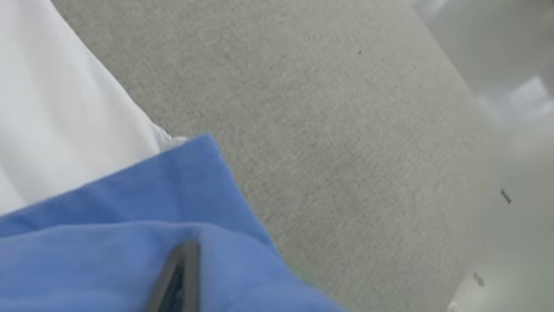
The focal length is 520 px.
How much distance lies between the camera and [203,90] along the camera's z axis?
294 mm

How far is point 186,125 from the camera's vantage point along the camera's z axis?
27.4 centimetres

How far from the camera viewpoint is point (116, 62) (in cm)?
25.9

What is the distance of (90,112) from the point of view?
22.5cm

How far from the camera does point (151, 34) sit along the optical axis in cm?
28.9

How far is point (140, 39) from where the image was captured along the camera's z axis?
0.281 m

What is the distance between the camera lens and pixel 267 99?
29.4cm
